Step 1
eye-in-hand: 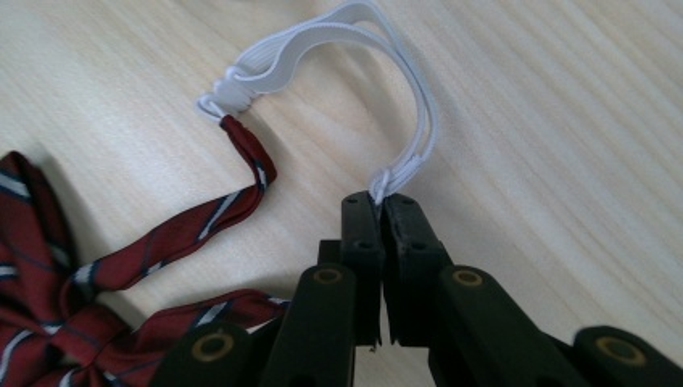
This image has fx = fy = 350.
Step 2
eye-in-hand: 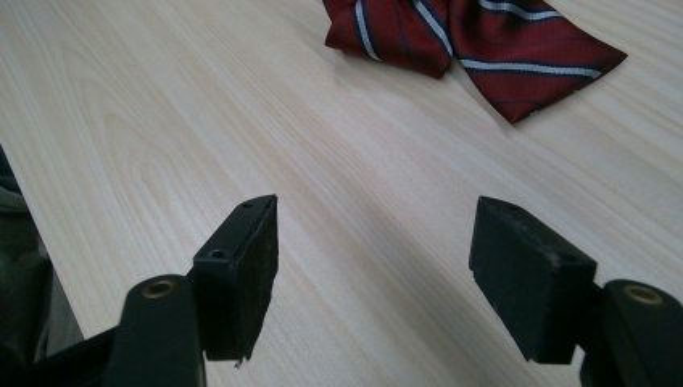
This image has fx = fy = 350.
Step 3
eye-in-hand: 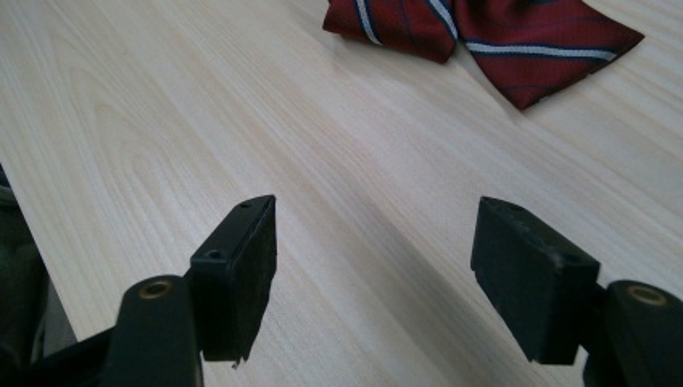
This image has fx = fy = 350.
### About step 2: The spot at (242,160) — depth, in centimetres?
19.2 cm

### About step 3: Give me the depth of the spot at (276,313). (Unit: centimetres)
15.4 cm

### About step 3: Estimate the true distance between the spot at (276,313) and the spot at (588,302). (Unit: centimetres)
12.0 cm

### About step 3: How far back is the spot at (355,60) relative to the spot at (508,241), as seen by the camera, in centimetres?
10.1 cm

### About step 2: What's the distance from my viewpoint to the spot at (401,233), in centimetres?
16.1 cm

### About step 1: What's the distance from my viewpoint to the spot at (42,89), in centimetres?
13.1 cm

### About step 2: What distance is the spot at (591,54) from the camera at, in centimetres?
16.3 cm

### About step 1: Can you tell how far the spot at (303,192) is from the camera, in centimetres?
13.0 cm

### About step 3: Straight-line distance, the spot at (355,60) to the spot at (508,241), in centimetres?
13.4 cm

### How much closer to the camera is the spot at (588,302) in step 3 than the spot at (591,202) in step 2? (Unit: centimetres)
8.1 cm

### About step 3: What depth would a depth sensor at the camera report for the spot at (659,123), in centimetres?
14.3 cm

